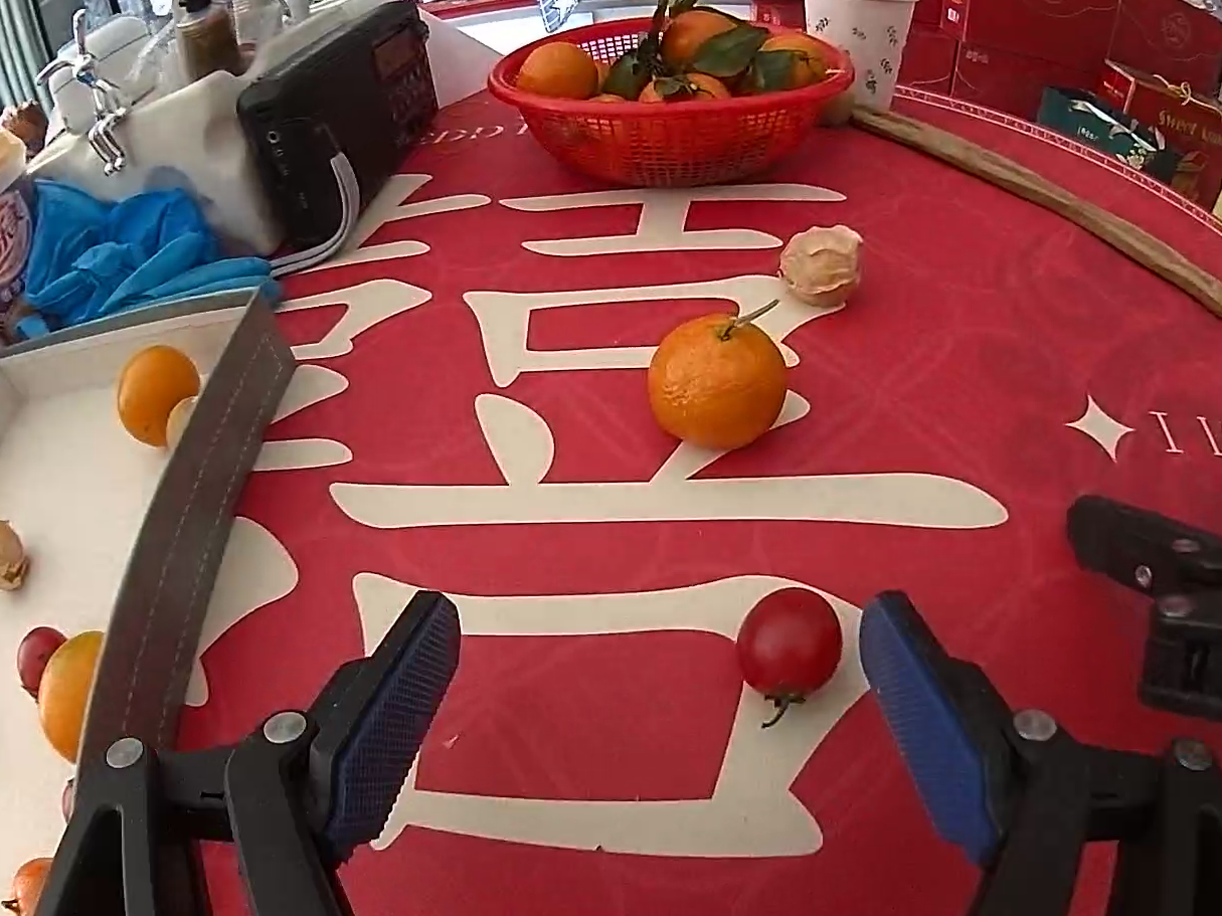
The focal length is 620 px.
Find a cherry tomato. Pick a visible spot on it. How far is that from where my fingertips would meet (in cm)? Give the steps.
Where the fingertips would meet: at (656, 600), depth ~ 13.1 cm
Cherry tomato: at (790, 643), depth ~ 11.3 cm
Forward = object depth - fingertip depth = 11.3 - 13.1 = -1.8 cm
Right of the fingertips ~ 2.6 cm
Down from the fingertips ~ 0.4 cm
Total distance = sqrt(forward**2 + right**2 + down**2) = sqrt((-1.8)**2 + 2.6**2 + 0.4**2) = 3.2 cm
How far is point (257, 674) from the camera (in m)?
0.12
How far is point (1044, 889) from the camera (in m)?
0.04
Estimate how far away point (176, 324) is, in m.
0.18
